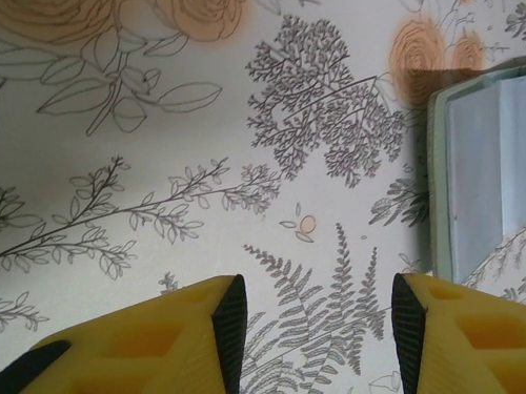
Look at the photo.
the card holder located at x=492, y=174 side-to-side offset: 96 mm to the right
tool tip to the card holder located at x=492, y=174 along axis: 123 mm
